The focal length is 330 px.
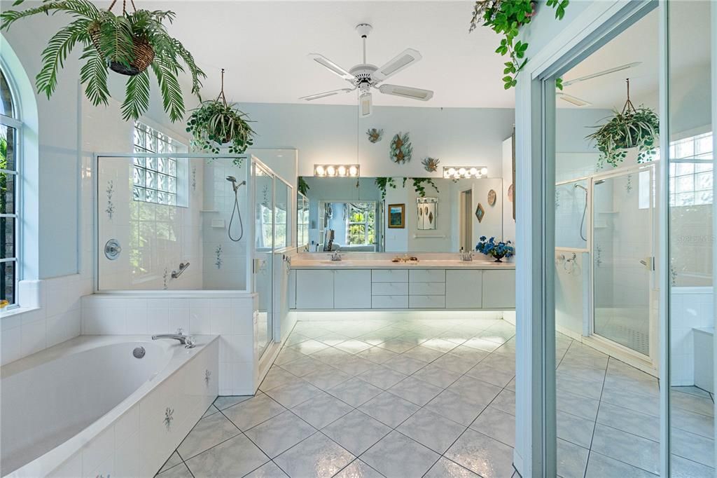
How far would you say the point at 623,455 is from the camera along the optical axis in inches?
46.2

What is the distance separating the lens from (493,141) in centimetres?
443

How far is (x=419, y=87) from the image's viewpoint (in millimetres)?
3703

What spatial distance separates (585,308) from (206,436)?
2.04 m

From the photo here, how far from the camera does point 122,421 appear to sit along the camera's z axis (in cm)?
136

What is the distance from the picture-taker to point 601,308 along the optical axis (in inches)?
51.8

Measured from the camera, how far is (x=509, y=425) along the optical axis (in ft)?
6.53

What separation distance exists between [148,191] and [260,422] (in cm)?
198

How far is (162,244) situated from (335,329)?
2.08 m

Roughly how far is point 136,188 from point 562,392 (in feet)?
10.1

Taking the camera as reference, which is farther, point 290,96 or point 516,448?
point 290,96

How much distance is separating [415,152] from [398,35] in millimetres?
1791

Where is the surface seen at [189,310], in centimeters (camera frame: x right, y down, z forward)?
(-118, 50, 231)

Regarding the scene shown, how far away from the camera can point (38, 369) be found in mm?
1721

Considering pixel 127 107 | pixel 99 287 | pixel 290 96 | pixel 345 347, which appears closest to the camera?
pixel 127 107

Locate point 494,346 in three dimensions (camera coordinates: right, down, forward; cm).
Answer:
(138, 109, 335)

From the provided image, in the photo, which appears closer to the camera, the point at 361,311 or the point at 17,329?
the point at 17,329

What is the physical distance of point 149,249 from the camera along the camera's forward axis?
263 cm

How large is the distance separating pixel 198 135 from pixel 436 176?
286cm

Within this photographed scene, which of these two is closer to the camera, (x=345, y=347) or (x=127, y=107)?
(x=127, y=107)

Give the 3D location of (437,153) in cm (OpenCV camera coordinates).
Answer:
(106, -113, 439)

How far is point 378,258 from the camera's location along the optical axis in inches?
170

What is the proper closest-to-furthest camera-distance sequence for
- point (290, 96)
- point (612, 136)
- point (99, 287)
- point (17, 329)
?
point (612, 136) < point (17, 329) < point (99, 287) < point (290, 96)
